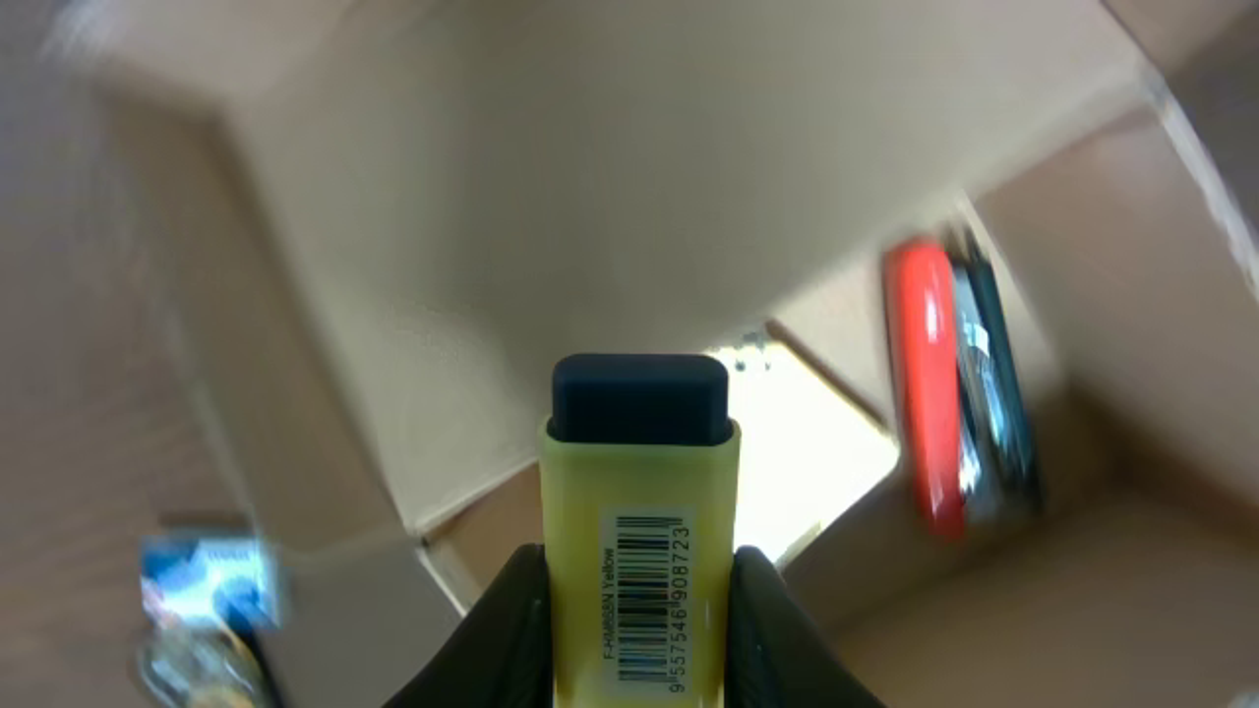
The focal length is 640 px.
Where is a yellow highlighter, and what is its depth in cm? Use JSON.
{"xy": [640, 431], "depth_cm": 7.8}
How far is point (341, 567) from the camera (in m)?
0.268
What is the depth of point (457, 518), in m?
0.260
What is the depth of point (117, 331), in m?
0.262
